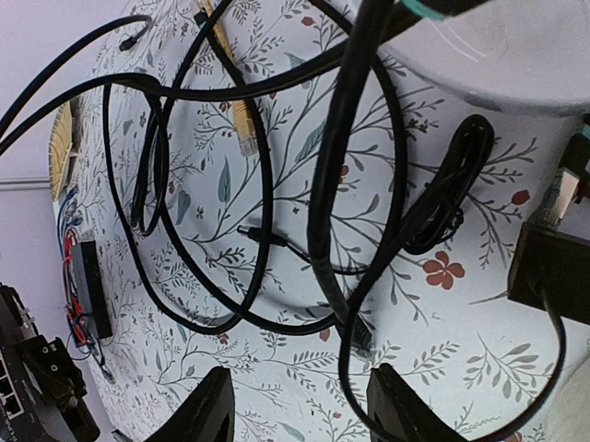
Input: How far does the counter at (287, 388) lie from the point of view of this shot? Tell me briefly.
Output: The distance from the camera to the counter at (287, 388) is 7.9 inches.
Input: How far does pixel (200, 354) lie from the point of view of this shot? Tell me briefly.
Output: The distance from the camera to pixel (200, 354) is 10.4 inches.
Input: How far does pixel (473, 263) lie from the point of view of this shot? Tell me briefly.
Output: The distance from the camera to pixel (473, 263) is 5.0 inches.
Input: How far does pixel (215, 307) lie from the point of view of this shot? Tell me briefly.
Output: The distance from the camera to pixel (215, 307) is 9.5 inches.
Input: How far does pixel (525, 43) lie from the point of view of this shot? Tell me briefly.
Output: The distance from the camera to pixel (525, 43) is 3.6 inches.
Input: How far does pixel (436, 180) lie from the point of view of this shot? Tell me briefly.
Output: The distance from the camera to pixel (436, 180) is 4.7 inches.
